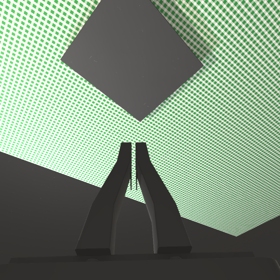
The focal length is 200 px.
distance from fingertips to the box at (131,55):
238 millimetres
